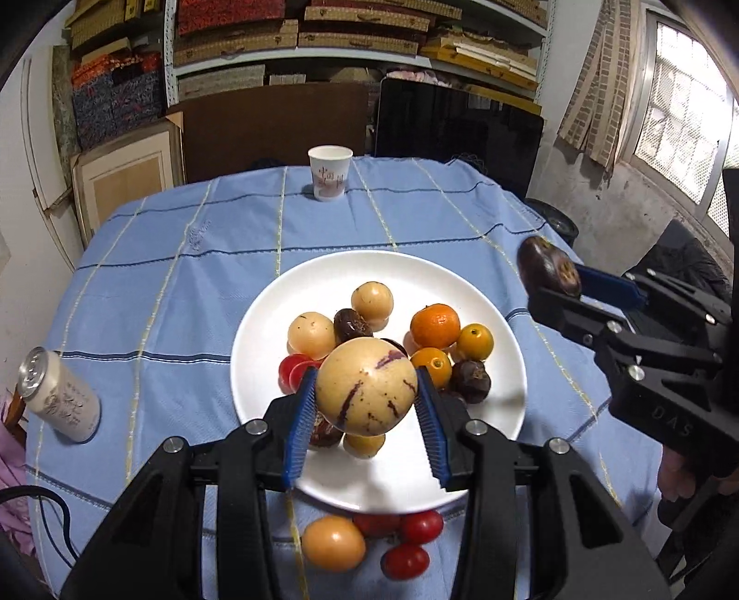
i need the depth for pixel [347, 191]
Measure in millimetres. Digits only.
486
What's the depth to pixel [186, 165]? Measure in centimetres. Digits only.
94.9
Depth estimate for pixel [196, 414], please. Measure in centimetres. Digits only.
20.4
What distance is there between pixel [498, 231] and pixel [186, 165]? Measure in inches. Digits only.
48.4
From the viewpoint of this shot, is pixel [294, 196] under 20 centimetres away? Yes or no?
no
